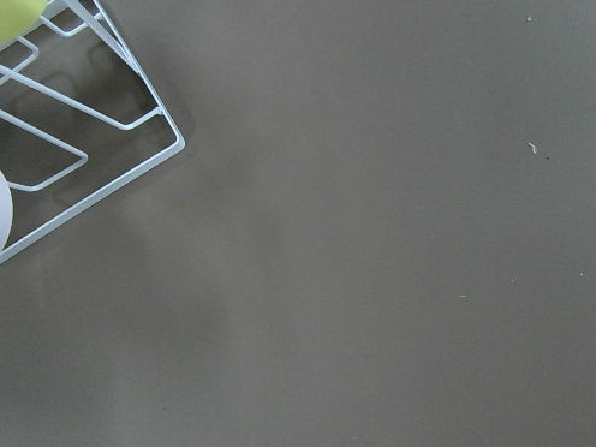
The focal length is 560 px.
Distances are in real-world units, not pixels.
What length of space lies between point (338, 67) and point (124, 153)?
15.4 centimetres

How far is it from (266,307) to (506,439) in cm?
16.9

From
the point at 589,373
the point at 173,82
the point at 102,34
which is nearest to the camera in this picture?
the point at 102,34

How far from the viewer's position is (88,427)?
1.196 ft

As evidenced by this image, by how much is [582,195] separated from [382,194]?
0.416ft

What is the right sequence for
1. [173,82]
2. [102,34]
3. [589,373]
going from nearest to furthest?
[102,34] < [589,373] < [173,82]

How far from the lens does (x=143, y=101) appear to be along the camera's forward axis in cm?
37.8

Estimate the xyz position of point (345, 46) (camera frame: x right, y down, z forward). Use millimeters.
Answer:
(32, -119, 373)

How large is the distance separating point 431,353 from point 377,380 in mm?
38

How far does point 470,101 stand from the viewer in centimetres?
36.4

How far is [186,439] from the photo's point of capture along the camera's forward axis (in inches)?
14.13

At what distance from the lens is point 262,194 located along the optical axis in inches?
14.52

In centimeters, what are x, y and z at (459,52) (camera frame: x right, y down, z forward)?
(10.7, -11.4, 36.7)

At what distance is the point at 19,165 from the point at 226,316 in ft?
0.573

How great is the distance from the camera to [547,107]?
36.0 cm

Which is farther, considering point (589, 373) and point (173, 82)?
point (173, 82)

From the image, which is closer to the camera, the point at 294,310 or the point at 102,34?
the point at 102,34

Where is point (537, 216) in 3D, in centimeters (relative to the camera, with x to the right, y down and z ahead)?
(15.3, -0.4, 35.4)

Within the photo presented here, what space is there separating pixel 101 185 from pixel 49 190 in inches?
1.40

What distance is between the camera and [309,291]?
0.361 m

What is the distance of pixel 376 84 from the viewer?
36.9cm

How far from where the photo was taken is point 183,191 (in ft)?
1.224

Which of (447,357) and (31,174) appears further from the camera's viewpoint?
(31,174)
